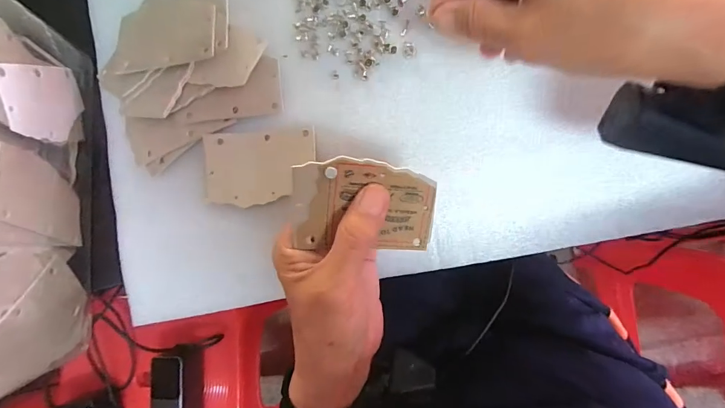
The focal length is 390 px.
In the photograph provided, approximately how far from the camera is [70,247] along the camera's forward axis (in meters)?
0.309

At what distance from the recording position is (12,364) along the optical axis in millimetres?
249

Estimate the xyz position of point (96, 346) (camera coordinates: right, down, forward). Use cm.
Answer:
(-39.7, 21.3, 57.7)

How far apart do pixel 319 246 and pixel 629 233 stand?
0.682 feet

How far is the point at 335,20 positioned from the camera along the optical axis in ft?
0.958

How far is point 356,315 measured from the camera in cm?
22.2

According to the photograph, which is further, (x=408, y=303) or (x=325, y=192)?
(x=408, y=303)

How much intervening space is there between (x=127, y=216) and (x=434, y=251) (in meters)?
0.240

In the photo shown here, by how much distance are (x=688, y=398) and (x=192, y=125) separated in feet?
3.961

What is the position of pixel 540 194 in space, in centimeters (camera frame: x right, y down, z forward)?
(12.3, -0.6, 26.7)

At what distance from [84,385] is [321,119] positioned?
26.41 inches

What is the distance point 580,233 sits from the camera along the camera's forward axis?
0.262 meters

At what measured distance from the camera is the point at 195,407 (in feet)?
1.855

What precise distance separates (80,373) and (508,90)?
769 mm

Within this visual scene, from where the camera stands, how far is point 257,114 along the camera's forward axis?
0.970ft

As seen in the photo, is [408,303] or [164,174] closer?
[164,174]

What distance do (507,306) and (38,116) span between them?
0.429 m

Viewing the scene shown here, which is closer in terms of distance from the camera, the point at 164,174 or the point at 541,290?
the point at 164,174

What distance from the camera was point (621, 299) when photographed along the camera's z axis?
79.7 centimetres

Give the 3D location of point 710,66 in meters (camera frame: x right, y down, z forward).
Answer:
(0.140, -0.055, 0.155)

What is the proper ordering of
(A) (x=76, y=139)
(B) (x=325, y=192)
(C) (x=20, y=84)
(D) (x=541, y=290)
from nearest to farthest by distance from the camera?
(B) (x=325, y=192) < (C) (x=20, y=84) < (A) (x=76, y=139) < (D) (x=541, y=290)

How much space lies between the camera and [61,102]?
0.975 ft

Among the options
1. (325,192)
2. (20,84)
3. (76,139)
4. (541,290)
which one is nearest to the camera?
(325,192)
